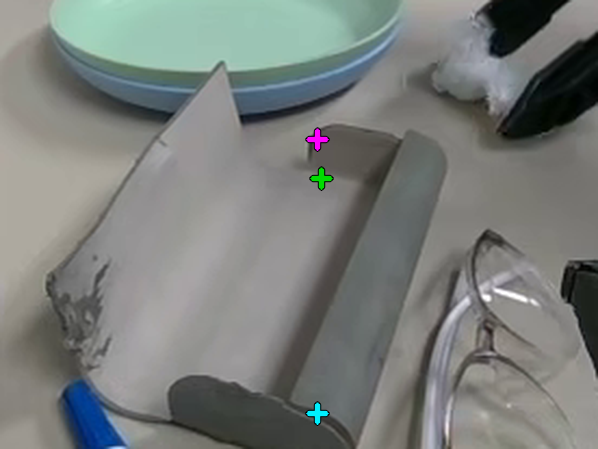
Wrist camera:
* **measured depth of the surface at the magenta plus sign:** 37.3 centimetres
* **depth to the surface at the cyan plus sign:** 24.3 centimetres
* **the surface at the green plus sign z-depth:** 37.1 centimetres
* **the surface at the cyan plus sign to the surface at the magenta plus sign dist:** 15.8 centimetres
